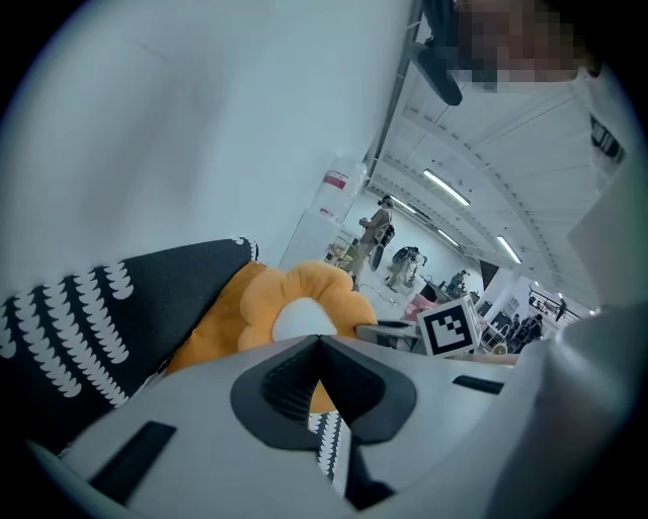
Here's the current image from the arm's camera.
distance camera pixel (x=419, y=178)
Measured from the camera, pixel (x=419, y=178) is 3209 mm away.
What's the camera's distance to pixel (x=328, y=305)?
From where the picture was taken, pixel (x=328, y=305) is about 269 mm away.
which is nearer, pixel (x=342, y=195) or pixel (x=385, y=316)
Of pixel (x=385, y=316) and pixel (x=342, y=195), the one nearer the lens is pixel (x=342, y=195).
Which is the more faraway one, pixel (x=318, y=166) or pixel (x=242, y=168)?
Looking at pixel (x=318, y=166) and pixel (x=242, y=168), the one further back is pixel (x=318, y=166).
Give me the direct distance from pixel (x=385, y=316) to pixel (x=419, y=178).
The distance from pixel (x=385, y=316) to pixel (x=419, y=178) is 3481 mm.
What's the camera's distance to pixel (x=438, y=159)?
Pixel (x=438, y=159) has a depth from the camera of 2189 mm.
